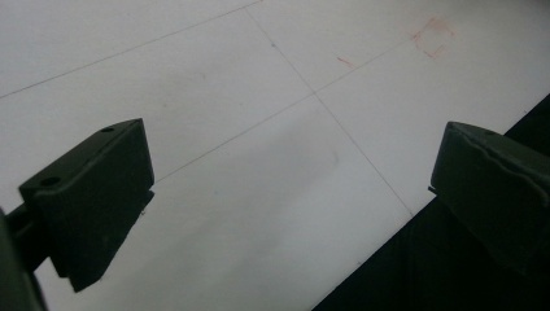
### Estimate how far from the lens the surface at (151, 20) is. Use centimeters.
20.4 cm

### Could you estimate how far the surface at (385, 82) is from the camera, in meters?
0.222 m

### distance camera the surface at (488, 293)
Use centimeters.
17.3 cm

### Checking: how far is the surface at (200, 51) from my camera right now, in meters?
0.202 m

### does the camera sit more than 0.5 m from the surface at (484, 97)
no

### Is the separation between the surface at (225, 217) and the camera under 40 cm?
yes

